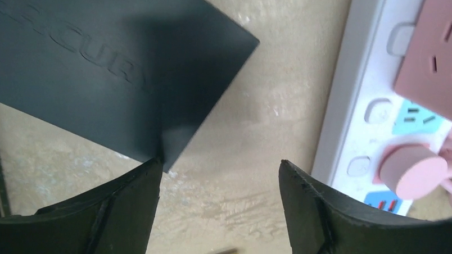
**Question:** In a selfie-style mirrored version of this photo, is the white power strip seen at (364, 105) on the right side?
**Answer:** No

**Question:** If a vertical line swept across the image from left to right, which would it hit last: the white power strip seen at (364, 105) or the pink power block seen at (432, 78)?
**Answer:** The pink power block

